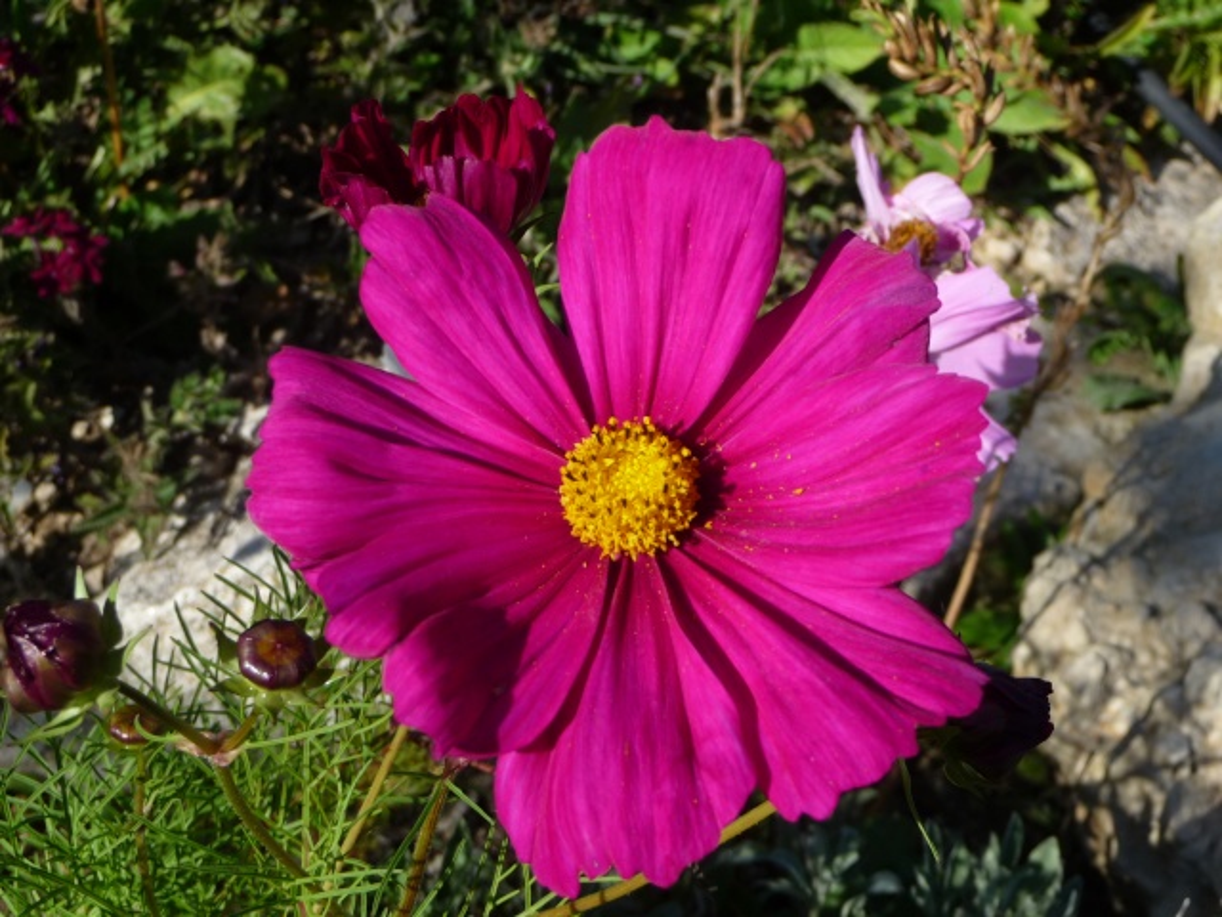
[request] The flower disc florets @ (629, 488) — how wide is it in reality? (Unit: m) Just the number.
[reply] 0.016
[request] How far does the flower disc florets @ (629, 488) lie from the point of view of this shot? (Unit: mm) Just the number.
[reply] 228
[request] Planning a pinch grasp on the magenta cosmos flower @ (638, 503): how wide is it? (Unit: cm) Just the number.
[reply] 8.0
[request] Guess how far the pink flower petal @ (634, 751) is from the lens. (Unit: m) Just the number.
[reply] 0.208
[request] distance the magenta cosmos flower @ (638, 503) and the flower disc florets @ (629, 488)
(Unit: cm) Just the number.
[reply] 0.2
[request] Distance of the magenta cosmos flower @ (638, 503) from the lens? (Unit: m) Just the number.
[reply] 0.229
